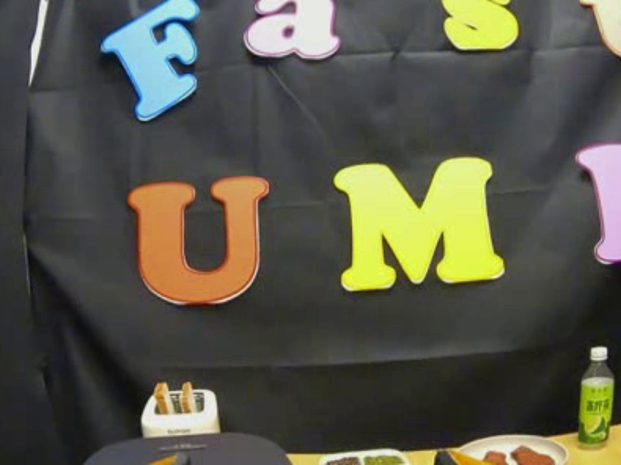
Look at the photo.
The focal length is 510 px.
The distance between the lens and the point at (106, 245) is 1116 mm.
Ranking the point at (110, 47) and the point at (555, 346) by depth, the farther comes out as the point at (110, 47).
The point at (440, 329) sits 1041 mm from the camera.
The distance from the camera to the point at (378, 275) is 1083 mm.
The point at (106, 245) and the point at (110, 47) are 606 mm apart.
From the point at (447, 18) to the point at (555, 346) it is 935 mm.
